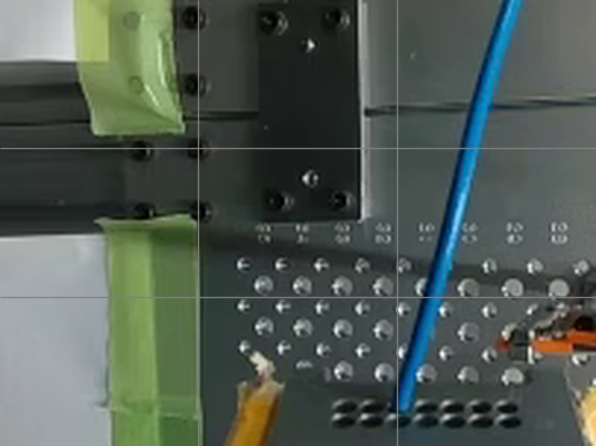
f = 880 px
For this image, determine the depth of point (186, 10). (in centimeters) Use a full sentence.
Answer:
Looking through the camera, point (186, 10) is about 43.7 centimetres away.
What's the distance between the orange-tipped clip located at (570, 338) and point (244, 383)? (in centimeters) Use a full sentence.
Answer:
The estimated distance from point (244, 383) to the orange-tipped clip located at (570, 338) is 23.6 centimetres.
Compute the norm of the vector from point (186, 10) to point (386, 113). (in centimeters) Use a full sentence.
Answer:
The distance separating point (186, 10) and point (386, 113) is roughly 10.9 centimetres.
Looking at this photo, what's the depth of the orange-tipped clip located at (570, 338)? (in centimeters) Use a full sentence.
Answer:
Along the camera's viewing axis, the orange-tipped clip located at (570, 338) is 22.1 centimetres out.
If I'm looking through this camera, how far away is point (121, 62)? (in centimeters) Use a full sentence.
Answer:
The camera is separated from point (121, 62) by 44.6 centimetres.
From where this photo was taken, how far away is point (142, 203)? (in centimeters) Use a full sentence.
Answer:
The image puts point (142, 203) at a depth of 44.7 centimetres.
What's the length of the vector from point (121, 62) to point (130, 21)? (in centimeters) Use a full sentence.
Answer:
The vector from point (121, 62) to point (130, 21) has a length of 2.0 centimetres.
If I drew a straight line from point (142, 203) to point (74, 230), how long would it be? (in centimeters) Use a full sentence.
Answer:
The vector from point (142, 203) to point (74, 230) has a length of 4.5 centimetres.
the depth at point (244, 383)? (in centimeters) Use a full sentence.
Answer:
In camera coordinates, point (244, 383) has a depth of 43.1 centimetres.
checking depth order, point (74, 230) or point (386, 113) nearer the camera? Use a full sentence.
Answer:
Of point (74, 230) and point (386, 113), the lower depth value goes to point (386, 113).
